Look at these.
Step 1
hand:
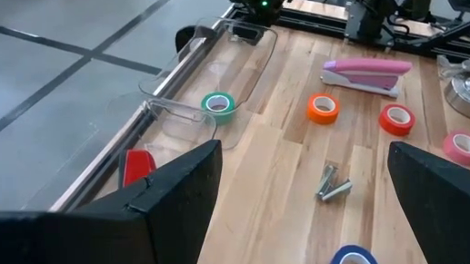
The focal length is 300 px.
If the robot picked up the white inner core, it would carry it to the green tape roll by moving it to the left in the frame.
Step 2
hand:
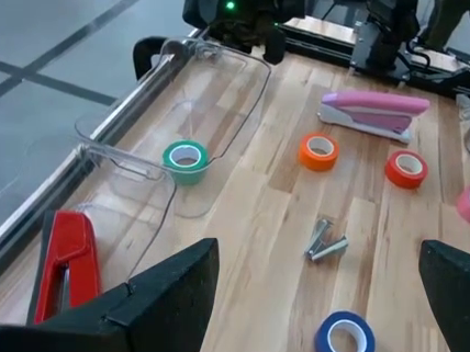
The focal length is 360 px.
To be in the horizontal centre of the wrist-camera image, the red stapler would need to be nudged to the right.
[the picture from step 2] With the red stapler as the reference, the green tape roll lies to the right in the picture.
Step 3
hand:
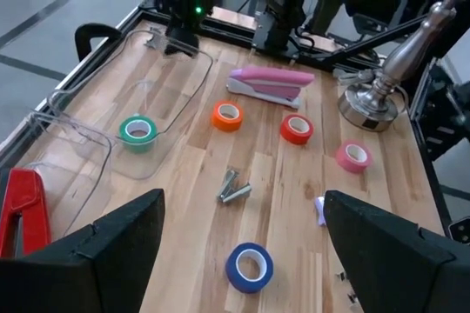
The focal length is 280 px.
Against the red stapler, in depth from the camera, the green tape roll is farther.
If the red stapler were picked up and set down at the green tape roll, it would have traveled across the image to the right.
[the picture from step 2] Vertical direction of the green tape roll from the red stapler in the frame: up
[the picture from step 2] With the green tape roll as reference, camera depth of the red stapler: closer.
